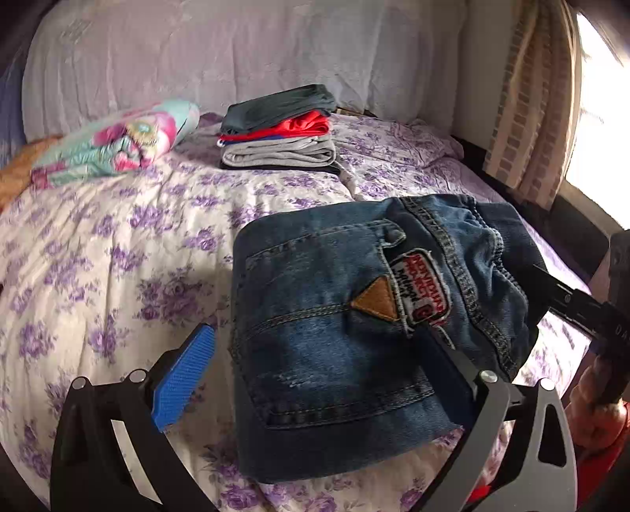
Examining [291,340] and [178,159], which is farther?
[178,159]

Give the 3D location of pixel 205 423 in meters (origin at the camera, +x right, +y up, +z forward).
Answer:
(-0.070, -0.107, 0.119)

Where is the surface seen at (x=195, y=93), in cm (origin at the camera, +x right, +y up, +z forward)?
(-39.8, 56.1, 60.8)

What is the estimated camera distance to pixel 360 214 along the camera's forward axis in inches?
5.86

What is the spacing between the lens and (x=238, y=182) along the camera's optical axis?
399mm

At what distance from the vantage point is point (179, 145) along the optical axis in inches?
21.48

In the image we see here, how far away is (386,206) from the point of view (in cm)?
15.1

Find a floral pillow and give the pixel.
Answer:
(117, 142)

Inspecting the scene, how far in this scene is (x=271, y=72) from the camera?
0.614 metres

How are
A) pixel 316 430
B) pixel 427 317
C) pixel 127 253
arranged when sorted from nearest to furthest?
pixel 316 430, pixel 427 317, pixel 127 253

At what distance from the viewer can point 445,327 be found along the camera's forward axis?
100 millimetres

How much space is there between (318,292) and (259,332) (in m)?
0.035

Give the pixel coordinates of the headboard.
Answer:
(197, 51)

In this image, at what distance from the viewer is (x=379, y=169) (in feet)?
1.972

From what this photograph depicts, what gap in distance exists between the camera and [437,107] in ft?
2.497

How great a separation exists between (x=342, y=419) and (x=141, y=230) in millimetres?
305

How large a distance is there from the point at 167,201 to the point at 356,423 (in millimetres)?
370

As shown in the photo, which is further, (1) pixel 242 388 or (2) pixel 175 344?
(2) pixel 175 344

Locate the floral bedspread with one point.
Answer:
(117, 244)

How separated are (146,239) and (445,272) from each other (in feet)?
0.993
